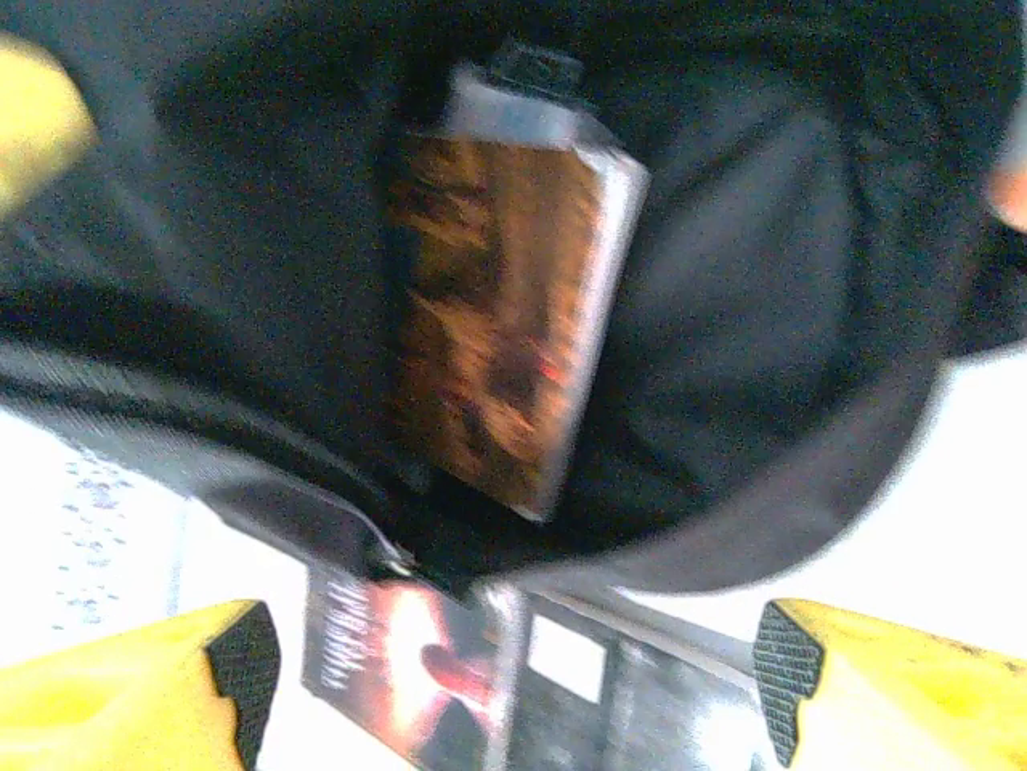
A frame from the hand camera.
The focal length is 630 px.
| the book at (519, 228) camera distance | 10.7 inches |
